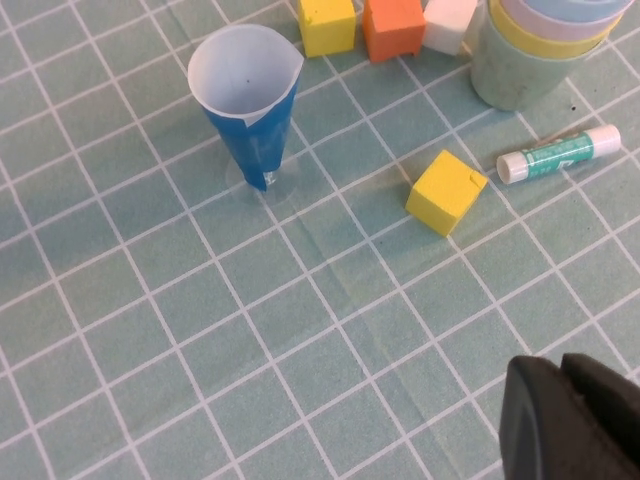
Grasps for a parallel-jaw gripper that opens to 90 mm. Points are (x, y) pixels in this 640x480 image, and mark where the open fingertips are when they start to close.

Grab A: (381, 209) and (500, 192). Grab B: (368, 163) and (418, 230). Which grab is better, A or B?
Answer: A

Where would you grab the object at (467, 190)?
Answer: [[407, 178], [477, 228]]

